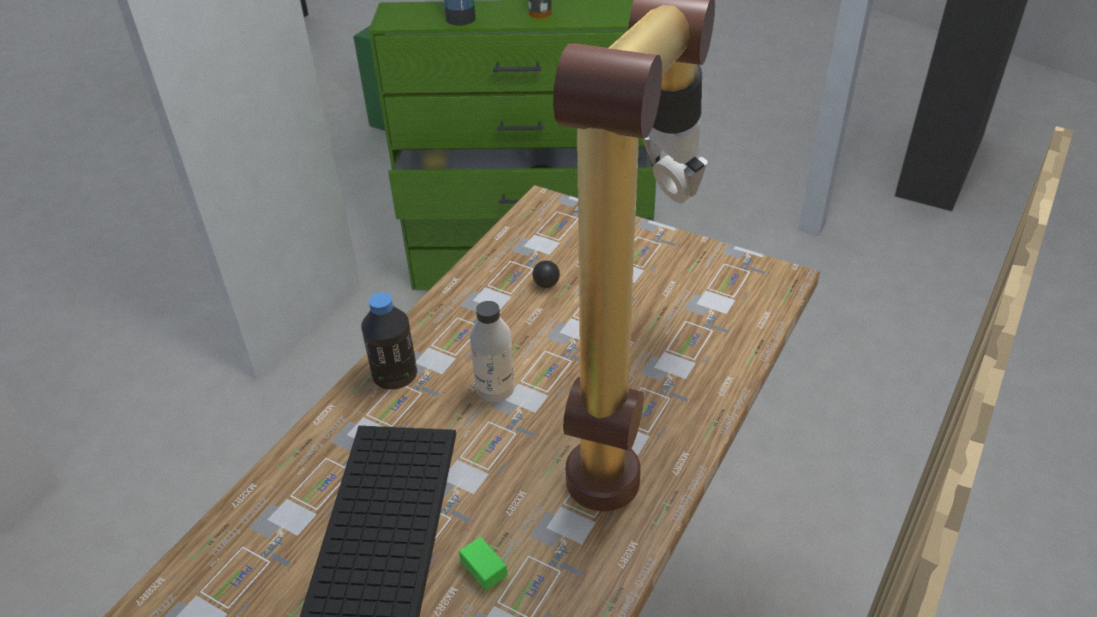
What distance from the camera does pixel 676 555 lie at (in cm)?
215.2

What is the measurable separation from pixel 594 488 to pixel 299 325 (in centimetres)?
178.3

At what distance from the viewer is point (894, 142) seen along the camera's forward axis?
3.442 m

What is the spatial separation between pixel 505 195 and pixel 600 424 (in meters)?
1.551

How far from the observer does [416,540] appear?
108.0 centimetres

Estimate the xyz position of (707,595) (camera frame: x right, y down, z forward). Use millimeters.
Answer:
(356, 643, 2074)

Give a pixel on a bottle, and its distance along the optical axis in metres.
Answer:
[388,344], 1.227 metres

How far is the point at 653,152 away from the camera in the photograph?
1.191 metres

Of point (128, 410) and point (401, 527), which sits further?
point (128, 410)

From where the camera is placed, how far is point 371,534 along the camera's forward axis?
1088mm

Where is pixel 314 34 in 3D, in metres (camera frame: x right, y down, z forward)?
(-1.076, -1.262, 4.261)

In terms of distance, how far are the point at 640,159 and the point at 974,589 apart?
4.509ft

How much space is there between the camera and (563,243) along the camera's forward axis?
4.983 feet

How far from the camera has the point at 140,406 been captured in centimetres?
255.2

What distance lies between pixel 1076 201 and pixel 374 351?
2805 millimetres

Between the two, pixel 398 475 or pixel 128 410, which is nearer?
pixel 398 475

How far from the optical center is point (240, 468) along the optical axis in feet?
7.810

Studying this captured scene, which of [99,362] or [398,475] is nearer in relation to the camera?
[398,475]
